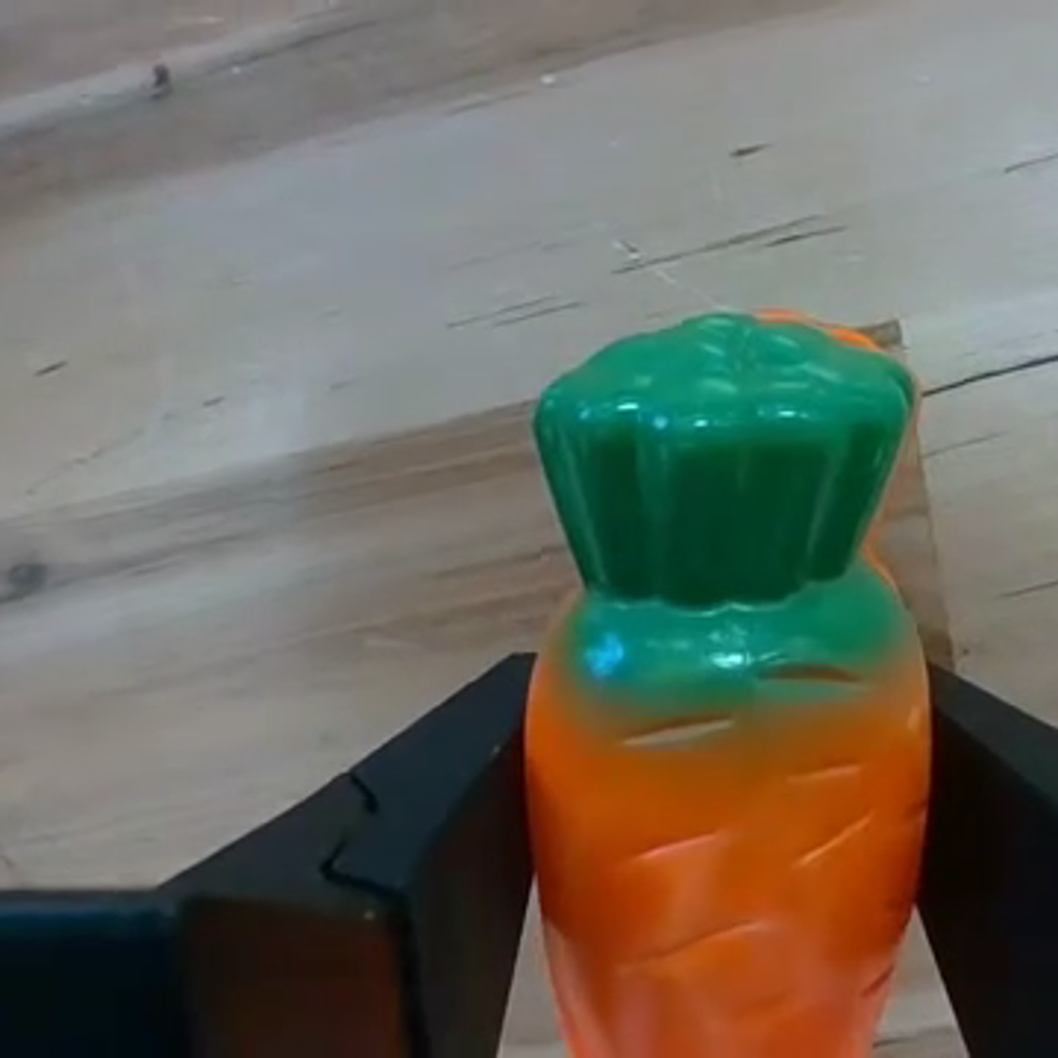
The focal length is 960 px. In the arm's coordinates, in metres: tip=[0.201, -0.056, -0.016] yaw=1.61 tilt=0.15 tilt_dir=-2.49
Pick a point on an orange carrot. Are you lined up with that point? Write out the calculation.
Orange carrot: at (724, 794)
Spot straight below the gripper: (730, 703)
Gap right in the picture: about -0.001 m
Gap up in the picture: about 0.005 m, ignoring height (the point only appears below the landing spot because of the viewpoint)
Picture right, in the arm's axes = (cos(yaw), sin(yaw)) = (cos(1.61), sin(1.61)) = (-0.039, 0.999)
Picture up, in the arm's axes = (-sin(yaw), cos(yaw)) = (-0.999, -0.039)
Move = gap right * picture right + gap up * picture up = -0.001 * (-0.039, 0.999) + 0.005 * (-0.999, -0.039) = (-0.005, -0.001) m
Goal = tip + move = (0.201, -0.056) + (-0.005, -0.001) = (0.196, -0.057) m
Length of the move = sqrt((-0.005)^2 + (-0.001)^2) = 0.005 m
Lined up (within 0.02 m)? 0.005 < 0.02, so yes
